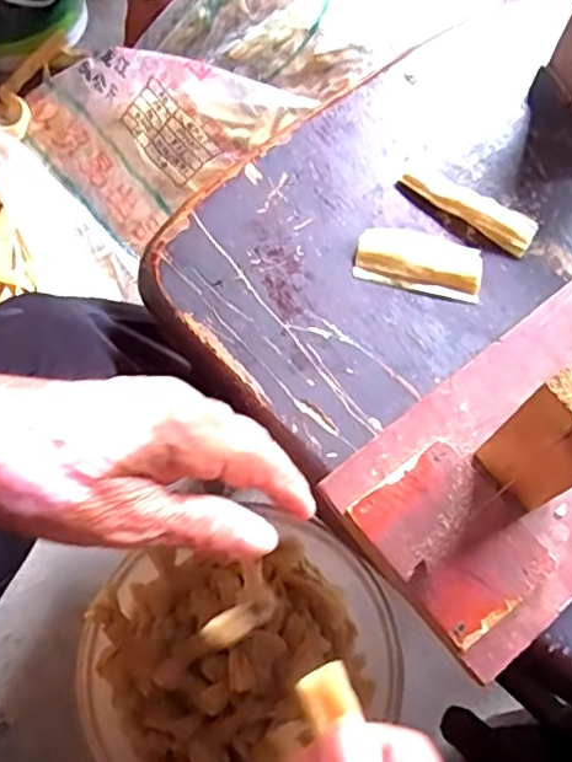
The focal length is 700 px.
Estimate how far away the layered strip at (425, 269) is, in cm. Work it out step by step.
Edge pixels: (356, 247), (482, 274)
True size parallel to the image plane ≈ 7.8 cm
Size in pixels = √((482 - 356)² + (274 - 247)²) = 129 px
Distance = focal length × true size / size in pixels = 700 × 7.8 / 129 = 42.3 cm
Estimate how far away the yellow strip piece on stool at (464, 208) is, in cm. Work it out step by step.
Edge pixels: (407, 169), (530, 244)
True size parallel to the image plane ≈ 8.9 cm
Size in pixels = √((530 - 407)² + (244 - 169)²) = 144 px
Distance = focal length × true size / size in pixels = 700 × 8.9 / 144 = 43.3 cm
